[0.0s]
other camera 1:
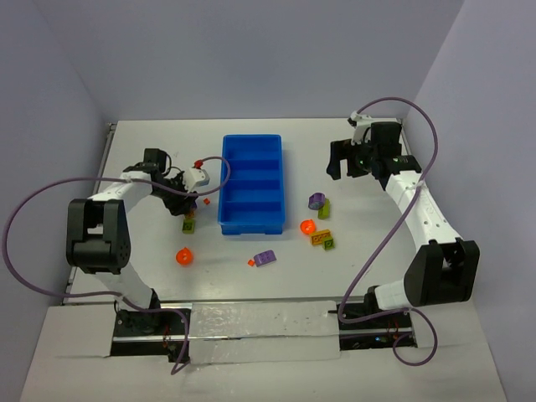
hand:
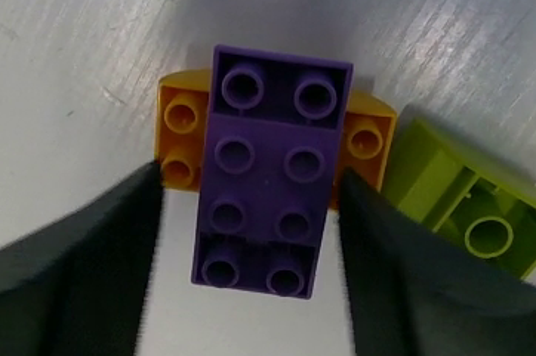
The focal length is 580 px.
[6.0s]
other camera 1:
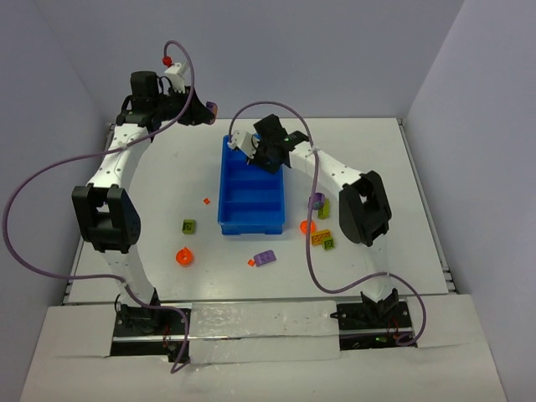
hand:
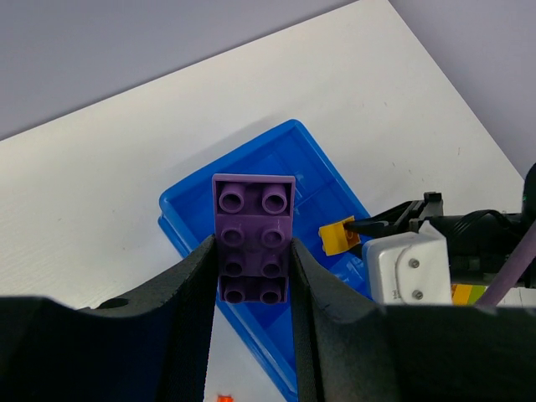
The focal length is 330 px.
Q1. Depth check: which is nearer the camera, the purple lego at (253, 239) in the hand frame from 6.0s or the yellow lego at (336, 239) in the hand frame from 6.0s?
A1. That would be the purple lego.

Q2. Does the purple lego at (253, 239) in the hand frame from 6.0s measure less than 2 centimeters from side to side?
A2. Nope

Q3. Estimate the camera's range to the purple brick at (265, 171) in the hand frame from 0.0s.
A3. It's about 13.6 centimeters away.

